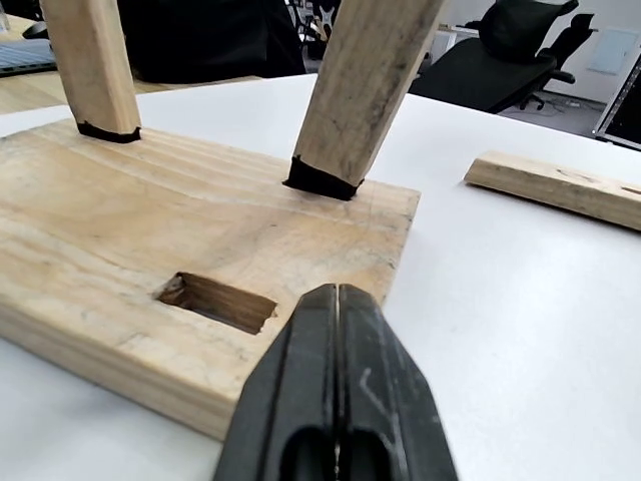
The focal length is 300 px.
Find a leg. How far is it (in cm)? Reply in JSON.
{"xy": [85, 32], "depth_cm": 15.8}
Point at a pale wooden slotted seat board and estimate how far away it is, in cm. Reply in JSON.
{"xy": [103, 219], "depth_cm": 12.1}
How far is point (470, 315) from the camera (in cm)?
13.2
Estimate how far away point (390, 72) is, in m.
0.138
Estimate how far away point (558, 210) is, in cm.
22.2
